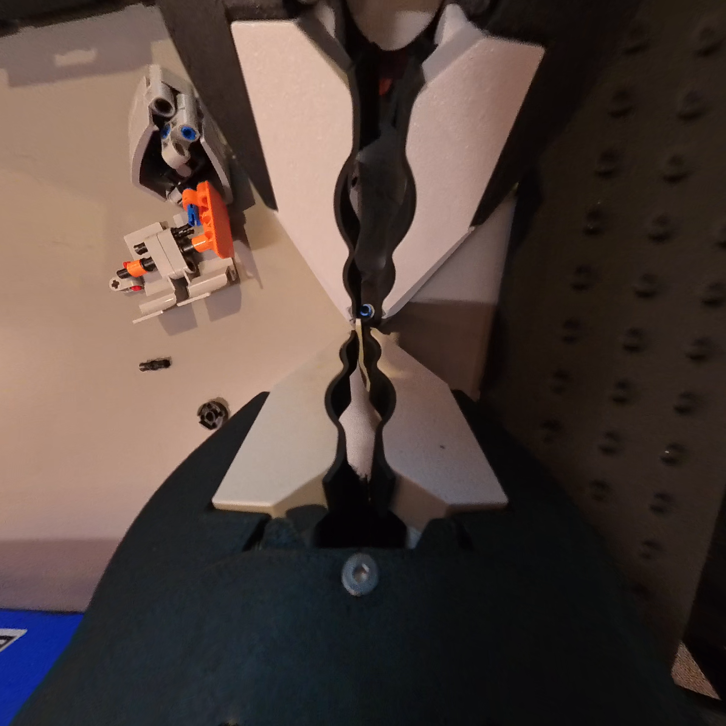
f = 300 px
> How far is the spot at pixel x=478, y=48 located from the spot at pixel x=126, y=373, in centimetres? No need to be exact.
21 cm.
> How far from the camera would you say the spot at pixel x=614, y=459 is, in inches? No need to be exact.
5 in.
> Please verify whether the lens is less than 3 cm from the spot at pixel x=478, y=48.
No.
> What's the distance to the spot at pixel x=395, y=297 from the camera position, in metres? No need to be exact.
0.12 m.
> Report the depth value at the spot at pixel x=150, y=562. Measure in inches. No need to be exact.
2 in.
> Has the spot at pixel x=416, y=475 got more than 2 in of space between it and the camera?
Yes.
